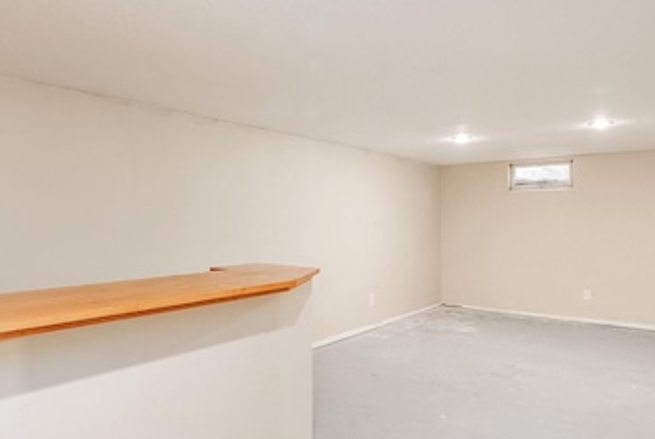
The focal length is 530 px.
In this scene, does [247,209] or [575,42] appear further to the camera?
[247,209]

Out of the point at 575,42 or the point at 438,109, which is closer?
the point at 575,42

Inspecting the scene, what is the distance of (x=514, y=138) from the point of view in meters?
5.24

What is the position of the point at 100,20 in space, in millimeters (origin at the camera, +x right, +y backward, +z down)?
(-930, -2135, -815)

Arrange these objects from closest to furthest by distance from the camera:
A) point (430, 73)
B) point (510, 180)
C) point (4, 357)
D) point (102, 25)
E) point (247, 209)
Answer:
point (4, 357), point (102, 25), point (430, 73), point (247, 209), point (510, 180)

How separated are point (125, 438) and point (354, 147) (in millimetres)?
4269

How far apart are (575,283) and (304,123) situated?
4283 millimetres

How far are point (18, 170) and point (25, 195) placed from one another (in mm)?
145

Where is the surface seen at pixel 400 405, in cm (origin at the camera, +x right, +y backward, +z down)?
(50, -371, 129)

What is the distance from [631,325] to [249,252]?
4.67 m

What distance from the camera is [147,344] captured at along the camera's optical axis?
82.9 inches

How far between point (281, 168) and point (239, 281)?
8.43 ft

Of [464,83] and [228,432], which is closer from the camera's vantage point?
[228,432]

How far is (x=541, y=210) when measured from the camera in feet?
22.7

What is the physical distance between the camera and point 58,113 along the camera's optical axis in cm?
314

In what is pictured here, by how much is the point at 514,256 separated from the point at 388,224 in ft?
6.18

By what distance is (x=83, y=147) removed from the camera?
3.28m

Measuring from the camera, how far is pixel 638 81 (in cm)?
317

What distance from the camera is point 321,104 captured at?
12.1 feet

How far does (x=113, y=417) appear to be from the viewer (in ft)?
6.53

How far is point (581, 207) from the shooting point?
6.63 m

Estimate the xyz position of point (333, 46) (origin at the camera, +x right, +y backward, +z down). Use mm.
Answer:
(23, -2482, -808)

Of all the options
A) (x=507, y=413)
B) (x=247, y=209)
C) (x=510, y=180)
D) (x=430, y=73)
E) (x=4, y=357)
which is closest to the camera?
(x=4, y=357)
